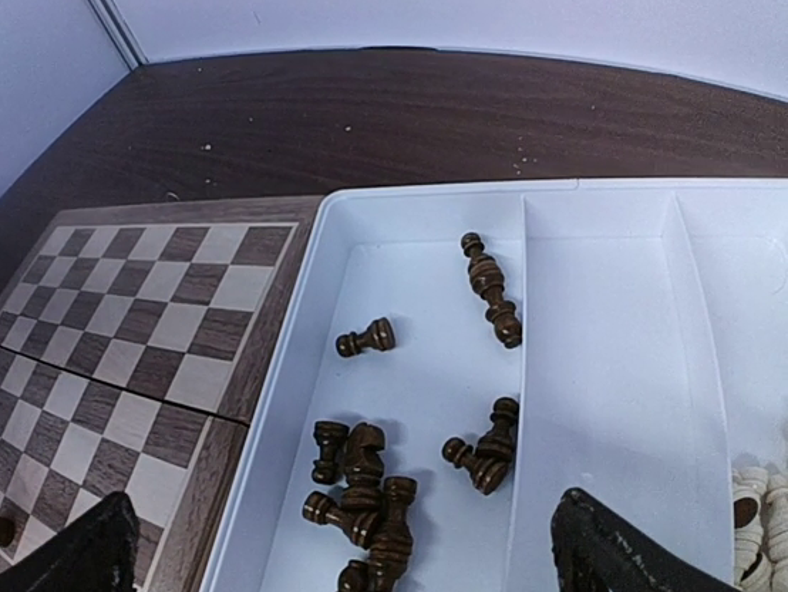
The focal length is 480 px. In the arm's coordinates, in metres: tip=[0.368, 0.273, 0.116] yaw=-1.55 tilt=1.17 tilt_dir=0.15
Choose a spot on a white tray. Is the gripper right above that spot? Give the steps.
White tray: pixel (647, 372)
Going straight down, the gripper lands at: (425, 571)
Error right in the image ≈ 0.108 m
Error up in the image ≈ 0.066 m
Image right, in the arm's axes = (cos(yaw), sin(yaw)) = (cos(-1.55), sin(-1.55)) = (0.021, -1.000)
Image up, in the arm's axes = (-sin(yaw), cos(yaw)) = (1.000, 0.021)
Move = error right × image right + error up × image up = 0.108 × (0.021, -1.000) + 0.066 × (1.000, 0.021) = (0.068, -0.107) m
Target = tip + move = (0.368, 0.273) + (0.068, -0.107) = (0.436, 0.166) m
Distance to move = √(0.068² + (-0.107)²) = 0.127 m
Lined up (within 0.02 m)? 0.127 ≥ 0.02, so no
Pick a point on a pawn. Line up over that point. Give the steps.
Pawn: pixel (379, 337)
Going straight down, the gripper lands at: (425, 571)
Error right in the image ≈ -0.011 m
Error up in the image ≈ 0.106 m
Image right, in the arm's axes = (cos(yaw), sin(yaw)) = (cos(-1.55), sin(-1.55)) = (0.021, -1.000)
Image up, in the arm's axes = (-sin(yaw), cos(yaw)) = (1.000, 0.021)
Move = error right × image right + error up × image up = -0.011 × (0.021, -1.000) + 0.106 × (1.000, 0.021) = (0.106, 0.013) m
Target = tip + move = (0.368, 0.273) + (0.106, 0.013) = (0.474, 0.286) m
Distance to move = √(0.106² + 0.013²) = 0.107 m
Already lined up (within 0.02 m)? 0.107 ≥ 0.02, so no
